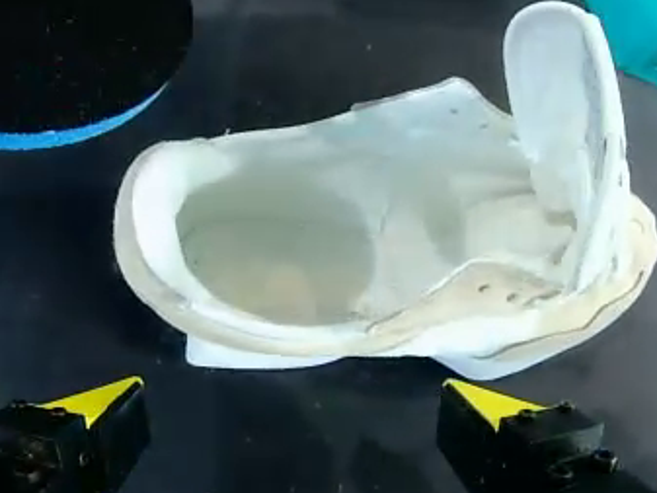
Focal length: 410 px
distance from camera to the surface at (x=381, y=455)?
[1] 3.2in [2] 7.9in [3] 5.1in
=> 2
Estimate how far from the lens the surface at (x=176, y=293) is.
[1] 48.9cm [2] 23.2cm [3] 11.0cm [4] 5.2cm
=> 3
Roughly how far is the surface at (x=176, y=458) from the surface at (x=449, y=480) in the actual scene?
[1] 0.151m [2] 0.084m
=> 1
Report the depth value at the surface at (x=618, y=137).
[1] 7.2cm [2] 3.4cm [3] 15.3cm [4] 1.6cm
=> 1
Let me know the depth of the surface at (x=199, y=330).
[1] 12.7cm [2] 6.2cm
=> 1
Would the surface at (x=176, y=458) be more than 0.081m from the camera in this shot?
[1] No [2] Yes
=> 2
